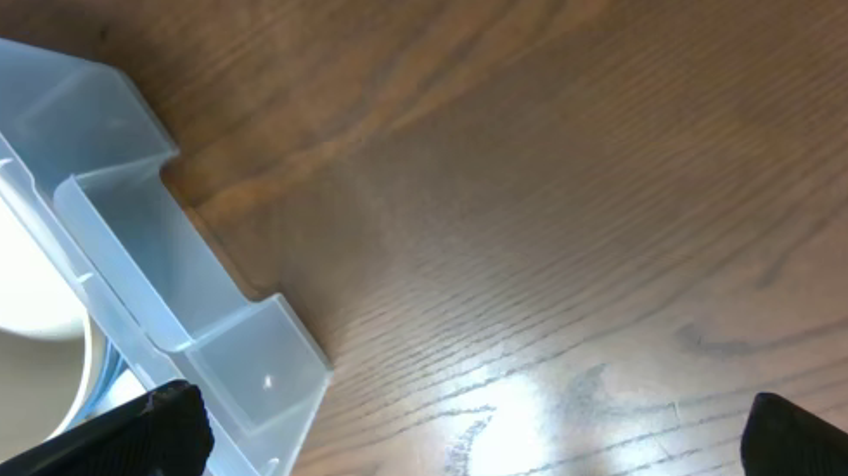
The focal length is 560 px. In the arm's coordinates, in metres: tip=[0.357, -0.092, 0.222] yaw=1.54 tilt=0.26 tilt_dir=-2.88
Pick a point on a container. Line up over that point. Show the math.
Container: at (44, 111)
Spot straight below the gripper: (499, 217)
Offset right in the image ≈ -0.211 m
Offset up in the image ≈ 0.058 m
Image right, in the arm's axes = (cos(yaw), sin(yaw)) = (cos(1.54), sin(1.54)) = (0.031, 1.000)
Image up, in the arm's axes = (-sin(yaw), cos(yaw)) = (-1.000, 0.031)
Move = offset right × image right + offset up × image up = -0.211 × (0.031, 1.000) + 0.058 × (-1.000, 0.031) = (-0.065, -0.209) m
New position = tip + move = (0.357, -0.092) + (-0.065, -0.209) = (0.292, -0.301) m
Distance to move = √((-0.065)² + (-0.209)²) = 0.219 m
Lined up before the move (within 0.02 m)? 0.219 ≥ 0.02, so no
